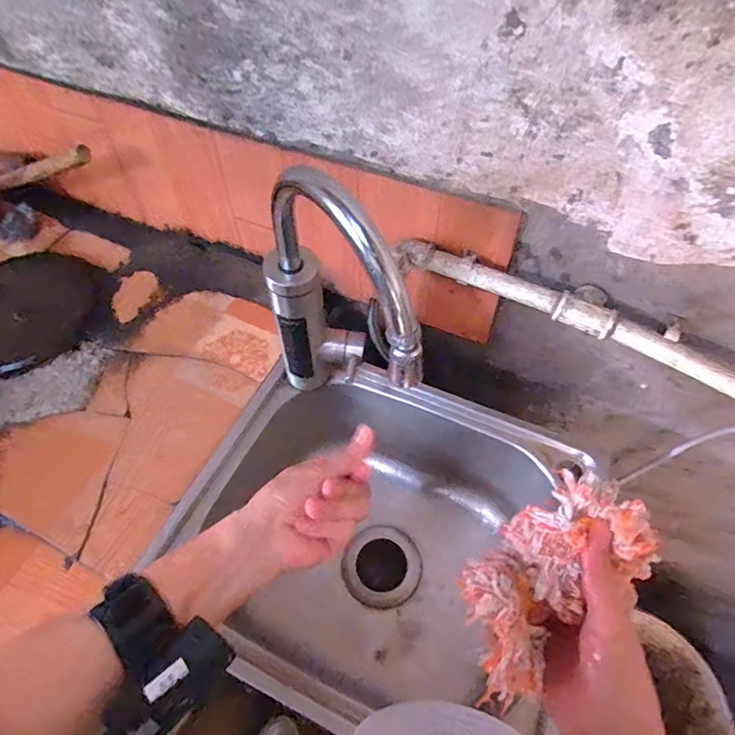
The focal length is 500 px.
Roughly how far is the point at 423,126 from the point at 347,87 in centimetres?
7.9

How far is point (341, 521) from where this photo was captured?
38.1 centimetres

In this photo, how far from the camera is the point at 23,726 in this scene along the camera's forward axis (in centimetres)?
26.6

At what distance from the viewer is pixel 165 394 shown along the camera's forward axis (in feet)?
2.027

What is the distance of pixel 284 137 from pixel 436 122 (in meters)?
0.172

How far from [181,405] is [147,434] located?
50 mm

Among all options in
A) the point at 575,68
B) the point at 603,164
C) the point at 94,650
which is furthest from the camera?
the point at 603,164

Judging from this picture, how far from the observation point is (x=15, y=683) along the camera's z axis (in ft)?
0.901

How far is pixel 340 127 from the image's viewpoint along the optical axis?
1.649 ft

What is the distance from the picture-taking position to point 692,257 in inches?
17.76

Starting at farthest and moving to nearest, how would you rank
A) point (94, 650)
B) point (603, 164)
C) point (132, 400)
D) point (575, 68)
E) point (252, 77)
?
point (132, 400) → point (252, 77) → point (603, 164) → point (575, 68) → point (94, 650)

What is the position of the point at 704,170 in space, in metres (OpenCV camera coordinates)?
(0.263, -0.154, 0.393)

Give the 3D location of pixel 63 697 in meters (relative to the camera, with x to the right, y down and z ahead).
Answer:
(-0.168, 0.183, 0.279)

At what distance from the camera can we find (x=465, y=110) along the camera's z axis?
0.437m

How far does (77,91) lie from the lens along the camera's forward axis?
0.561 m

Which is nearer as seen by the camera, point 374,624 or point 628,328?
point 628,328

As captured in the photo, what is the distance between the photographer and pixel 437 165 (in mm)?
491

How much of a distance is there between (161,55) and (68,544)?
509 millimetres

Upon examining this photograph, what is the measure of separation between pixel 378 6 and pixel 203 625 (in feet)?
1.535

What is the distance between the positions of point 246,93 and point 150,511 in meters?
0.453

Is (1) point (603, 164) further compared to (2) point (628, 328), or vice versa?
(2) point (628, 328)

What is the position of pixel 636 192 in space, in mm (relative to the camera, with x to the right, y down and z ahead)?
(229, -149, 430)

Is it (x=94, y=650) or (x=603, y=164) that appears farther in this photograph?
(x=603, y=164)
